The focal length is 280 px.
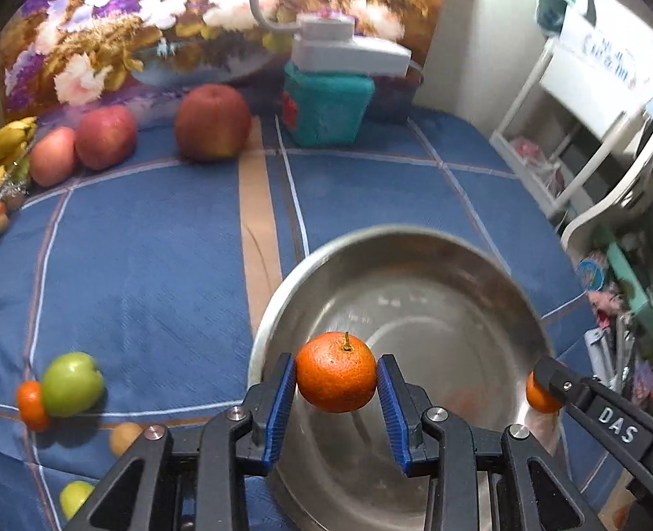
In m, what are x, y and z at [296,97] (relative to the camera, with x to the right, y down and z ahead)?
(-0.030, -0.166, 0.240)

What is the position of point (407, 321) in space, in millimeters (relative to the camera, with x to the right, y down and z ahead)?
(59, 41, 197)

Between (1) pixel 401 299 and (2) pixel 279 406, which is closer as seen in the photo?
(2) pixel 279 406

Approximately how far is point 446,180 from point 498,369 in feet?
0.727

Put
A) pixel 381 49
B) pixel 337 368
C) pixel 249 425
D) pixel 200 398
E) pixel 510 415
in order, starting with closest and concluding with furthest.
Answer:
pixel 249 425
pixel 337 368
pixel 200 398
pixel 510 415
pixel 381 49

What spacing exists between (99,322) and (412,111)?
0.493m

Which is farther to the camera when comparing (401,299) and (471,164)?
(471,164)

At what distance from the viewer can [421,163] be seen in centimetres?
31.1

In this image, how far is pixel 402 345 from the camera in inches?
7.33

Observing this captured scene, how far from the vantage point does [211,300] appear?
172 millimetres

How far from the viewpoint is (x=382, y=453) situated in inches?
5.68

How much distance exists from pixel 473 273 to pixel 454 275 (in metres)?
0.017

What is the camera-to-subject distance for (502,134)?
1.481 feet

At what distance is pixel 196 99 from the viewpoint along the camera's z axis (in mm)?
201

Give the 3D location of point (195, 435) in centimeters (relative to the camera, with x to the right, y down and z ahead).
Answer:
(-3.9, 4.9, 6.5)

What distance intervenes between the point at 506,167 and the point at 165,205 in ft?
1.607

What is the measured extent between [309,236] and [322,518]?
184 mm

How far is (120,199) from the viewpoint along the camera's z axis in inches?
7.91

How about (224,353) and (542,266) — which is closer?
(224,353)

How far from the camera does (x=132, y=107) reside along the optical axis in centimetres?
23.5

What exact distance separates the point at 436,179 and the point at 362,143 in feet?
0.314

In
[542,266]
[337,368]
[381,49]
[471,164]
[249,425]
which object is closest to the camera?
[249,425]

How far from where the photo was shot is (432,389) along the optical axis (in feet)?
0.566
